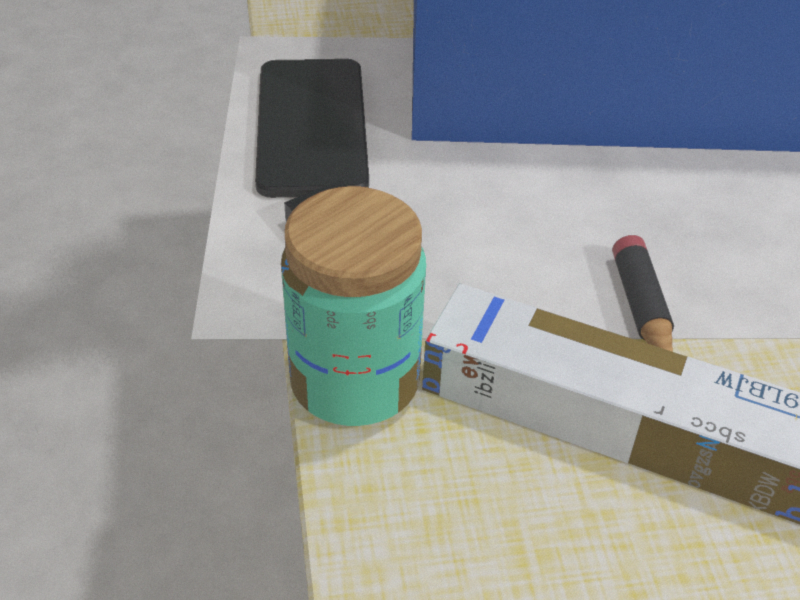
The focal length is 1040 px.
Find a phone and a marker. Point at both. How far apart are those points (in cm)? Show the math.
Phone: at (310, 127), depth ≈ 66.0 cm
Marker: at (643, 291), depth ≈ 54.7 cm
Offset across the image ≈ 21.3 cm
Depth offset = 66.0 - 54.7 = 11.3 cm
Distance = sqrt(offset across the image^2 + depth offset^2) = sqrt(21.3^2 + 11.3^2) = 24.1 cm
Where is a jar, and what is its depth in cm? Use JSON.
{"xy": [353, 304], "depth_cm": 44.0}
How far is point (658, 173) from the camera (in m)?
0.648
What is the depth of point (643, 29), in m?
0.607
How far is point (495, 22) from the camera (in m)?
0.605
